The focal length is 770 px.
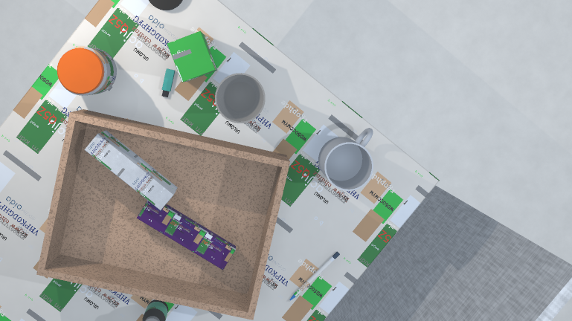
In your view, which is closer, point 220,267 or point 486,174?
point 220,267

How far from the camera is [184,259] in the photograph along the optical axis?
1512mm

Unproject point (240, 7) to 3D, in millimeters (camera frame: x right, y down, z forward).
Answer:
(-134, -452, 2272)

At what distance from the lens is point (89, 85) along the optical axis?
133.7cm

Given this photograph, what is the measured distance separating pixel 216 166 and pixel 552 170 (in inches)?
51.23

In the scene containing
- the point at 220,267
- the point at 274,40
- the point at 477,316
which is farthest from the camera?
the point at 274,40

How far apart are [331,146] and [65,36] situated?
115.5cm

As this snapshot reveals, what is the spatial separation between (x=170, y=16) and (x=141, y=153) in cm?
26.8

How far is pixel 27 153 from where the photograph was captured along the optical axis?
1.48 m

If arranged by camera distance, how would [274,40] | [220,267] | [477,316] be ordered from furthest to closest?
[274,40] > [220,267] > [477,316]

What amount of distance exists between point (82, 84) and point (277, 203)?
15.88 inches

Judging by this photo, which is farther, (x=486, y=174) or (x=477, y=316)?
(x=486, y=174)

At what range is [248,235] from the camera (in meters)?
1.51

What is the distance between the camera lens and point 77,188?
148.5cm

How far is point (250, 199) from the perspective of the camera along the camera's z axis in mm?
1506

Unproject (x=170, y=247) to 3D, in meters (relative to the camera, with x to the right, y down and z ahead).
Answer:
(-0.226, 0.170, 1.508)

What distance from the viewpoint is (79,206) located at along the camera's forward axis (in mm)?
1489

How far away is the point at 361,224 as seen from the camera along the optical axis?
1.53 m

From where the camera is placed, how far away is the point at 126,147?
1467 mm

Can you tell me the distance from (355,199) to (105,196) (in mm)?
488

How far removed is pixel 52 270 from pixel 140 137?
298 mm

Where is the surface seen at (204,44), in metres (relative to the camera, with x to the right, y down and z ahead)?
(-0.142, -0.204, 1.348)
